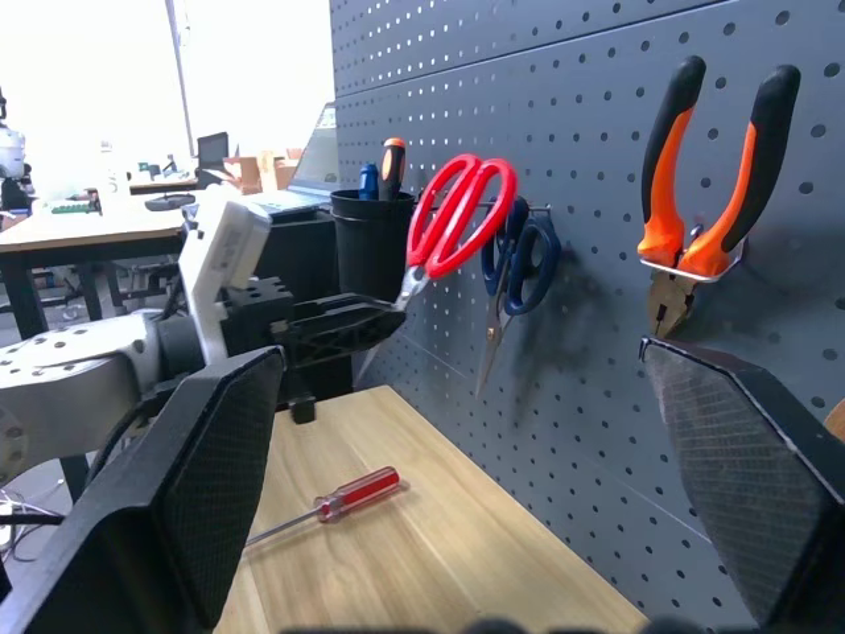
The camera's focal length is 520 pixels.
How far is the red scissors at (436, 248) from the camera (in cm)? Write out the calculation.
Real size ≈ 10.6 cm
Edge pixels: (399, 308), (494, 159)
Size in pixels = √((494 − 399)² + (308 − 159)²) = 177 px
Depth = focal length × real size ÷ size in pixels = 520 × 10.6 ÷ 177 = 31.1 cm
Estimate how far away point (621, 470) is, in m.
0.368
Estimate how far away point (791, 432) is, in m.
0.067
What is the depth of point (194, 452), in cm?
6.8
